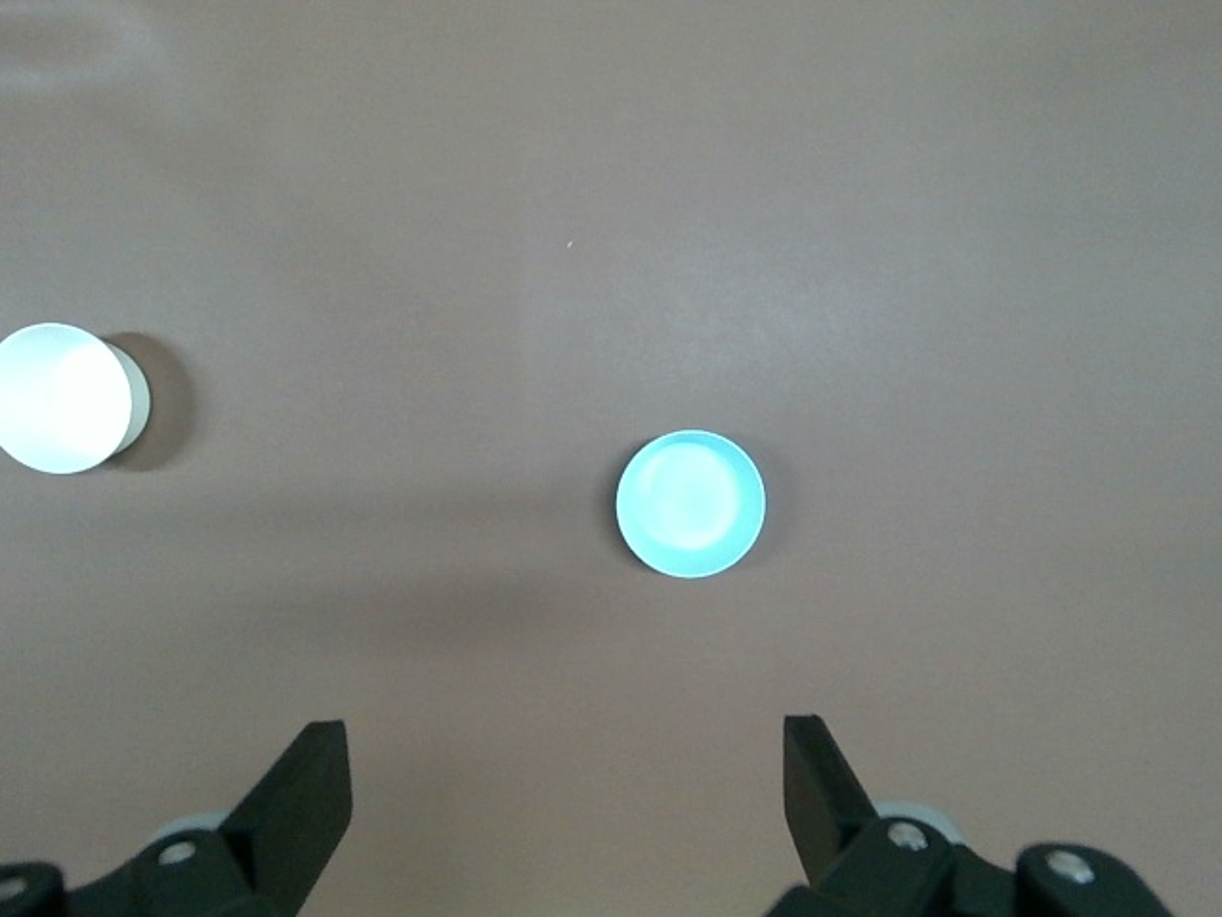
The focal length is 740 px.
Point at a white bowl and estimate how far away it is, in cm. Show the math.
Pixel: (63, 396)
Edge pixels: (75, 327), (75, 472)
Apparent size = 472 − 327 = 145 px
True size ≈ 11.9 cm
Distance = focal length × true size ÷ apparent size = 740 × 11.9 ÷ 145 = 60.7 cm
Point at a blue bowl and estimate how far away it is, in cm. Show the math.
Pixel: (690, 503)
Edge pixels: (615, 504), (766, 504)
Apparent size = 766 − 615 = 151 px
True size ≈ 12.5 cm
Distance = focal length × true size ÷ apparent size = 740 × 12.5 ÷ 151 = 61.3 cm
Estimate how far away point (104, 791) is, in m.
0.669
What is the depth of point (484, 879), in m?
0.677
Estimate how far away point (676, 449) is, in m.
0.626
